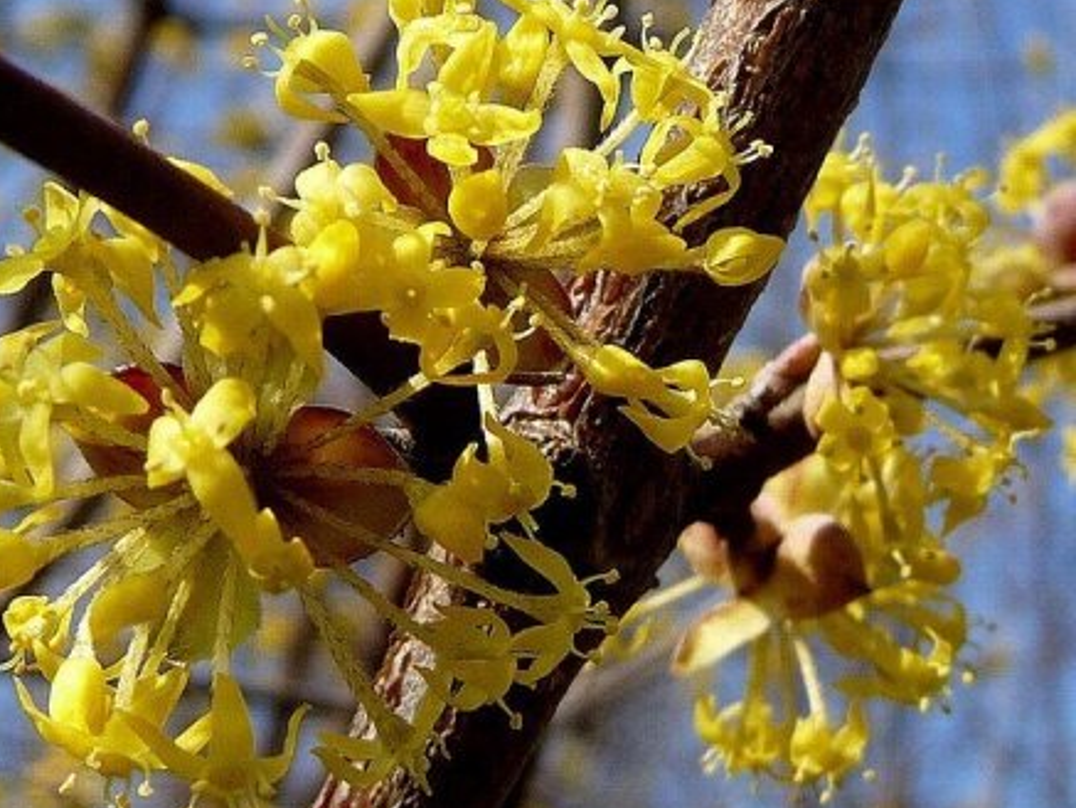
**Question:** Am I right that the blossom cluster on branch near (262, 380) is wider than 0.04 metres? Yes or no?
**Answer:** No.

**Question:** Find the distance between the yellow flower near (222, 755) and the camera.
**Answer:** Approximately 0.095 metres.

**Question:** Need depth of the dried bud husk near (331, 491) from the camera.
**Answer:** Approximately 0.097 metres.

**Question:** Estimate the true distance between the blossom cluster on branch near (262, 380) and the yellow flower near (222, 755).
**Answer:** Approximately 0.015 metres.

